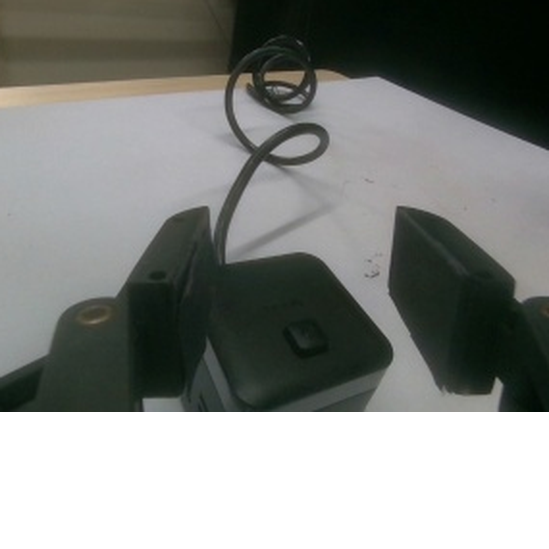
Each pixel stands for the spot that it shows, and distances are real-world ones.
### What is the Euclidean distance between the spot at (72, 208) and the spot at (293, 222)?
About 14.7 cm.

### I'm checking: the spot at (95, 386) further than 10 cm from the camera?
No.

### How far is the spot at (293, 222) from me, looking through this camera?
About 29.9 cm.

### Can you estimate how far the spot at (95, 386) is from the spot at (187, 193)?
About 25.5 cm.

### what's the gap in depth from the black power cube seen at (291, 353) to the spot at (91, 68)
About 132.7 cm.

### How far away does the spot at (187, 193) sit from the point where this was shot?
About 30.2 cm.

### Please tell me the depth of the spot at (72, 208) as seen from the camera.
About 26.0 cm.

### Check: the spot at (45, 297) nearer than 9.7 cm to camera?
No.

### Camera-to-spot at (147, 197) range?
About 28.7 cm.

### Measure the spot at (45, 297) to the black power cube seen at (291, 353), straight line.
About 13.7 cm.

